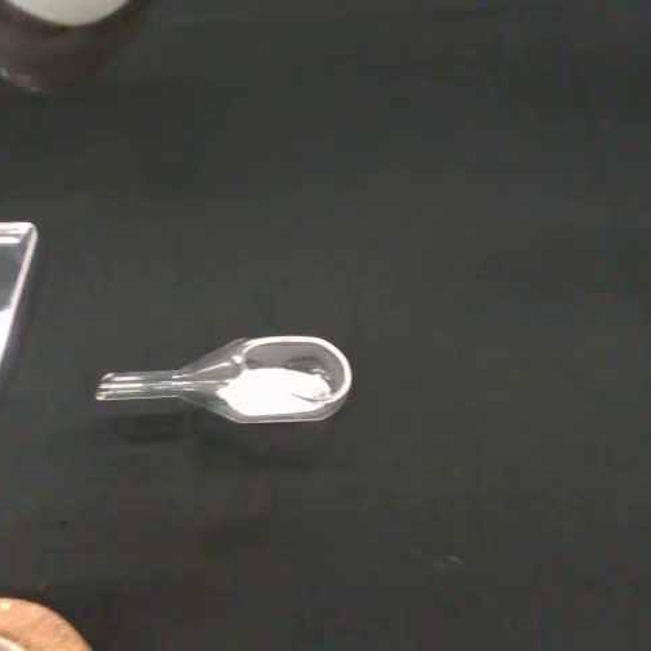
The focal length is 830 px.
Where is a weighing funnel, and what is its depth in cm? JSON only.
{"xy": [265, 383], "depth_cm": 35.3}
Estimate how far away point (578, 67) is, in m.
0.485
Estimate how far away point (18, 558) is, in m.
0.322
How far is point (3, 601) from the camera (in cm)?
28.5
